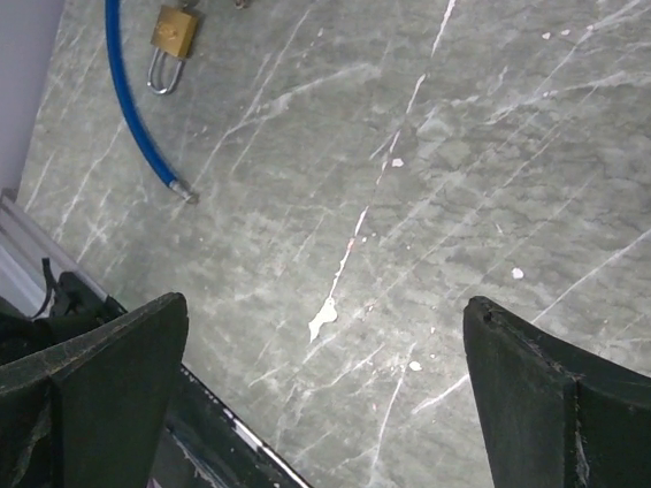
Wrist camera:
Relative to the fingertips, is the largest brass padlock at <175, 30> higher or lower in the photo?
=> higher
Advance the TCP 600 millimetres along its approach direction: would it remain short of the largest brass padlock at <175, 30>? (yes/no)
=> no
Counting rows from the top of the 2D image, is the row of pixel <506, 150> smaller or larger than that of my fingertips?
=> smaller
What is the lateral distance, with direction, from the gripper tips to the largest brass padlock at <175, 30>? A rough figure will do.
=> 155 millimetres left
